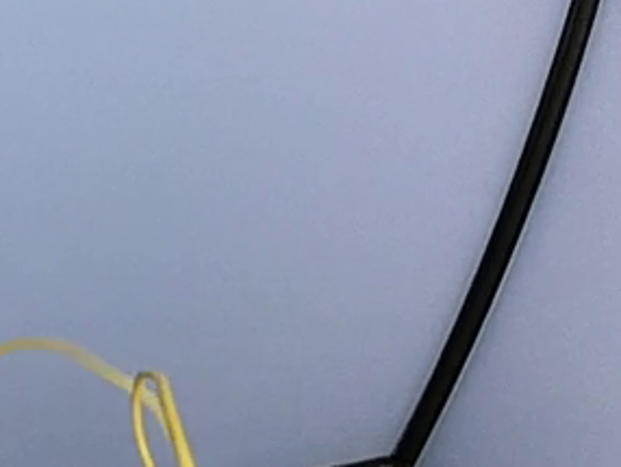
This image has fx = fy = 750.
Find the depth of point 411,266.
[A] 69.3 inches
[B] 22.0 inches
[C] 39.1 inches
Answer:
C
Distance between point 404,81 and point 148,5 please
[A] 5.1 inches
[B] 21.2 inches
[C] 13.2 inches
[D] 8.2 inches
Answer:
C
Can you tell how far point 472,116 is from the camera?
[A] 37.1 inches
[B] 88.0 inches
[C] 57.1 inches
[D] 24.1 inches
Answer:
A
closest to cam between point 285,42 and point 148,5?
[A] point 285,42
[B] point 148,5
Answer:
B
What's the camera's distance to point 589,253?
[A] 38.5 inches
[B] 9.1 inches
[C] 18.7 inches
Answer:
A
